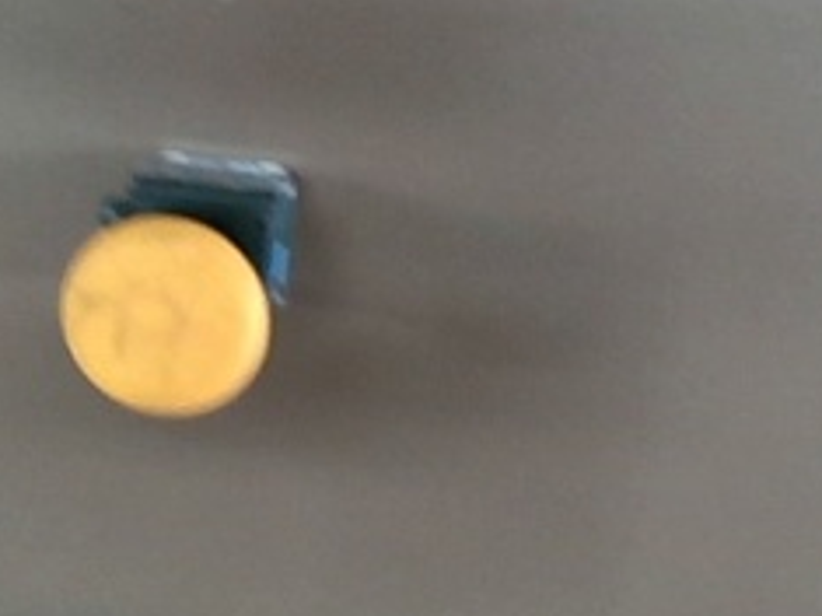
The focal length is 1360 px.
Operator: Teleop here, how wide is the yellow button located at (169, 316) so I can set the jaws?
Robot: 0.040 m
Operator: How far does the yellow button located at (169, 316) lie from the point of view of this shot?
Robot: 0.256 m
